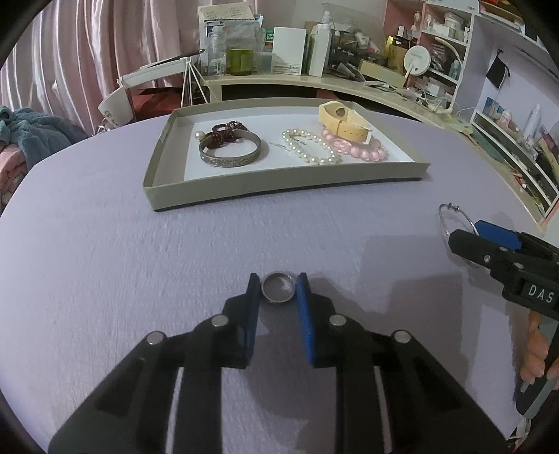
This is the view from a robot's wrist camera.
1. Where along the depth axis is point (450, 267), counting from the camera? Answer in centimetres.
14.4
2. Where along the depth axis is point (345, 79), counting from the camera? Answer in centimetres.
67.5
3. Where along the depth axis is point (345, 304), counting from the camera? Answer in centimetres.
12.5
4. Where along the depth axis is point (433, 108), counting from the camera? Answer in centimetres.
60.0
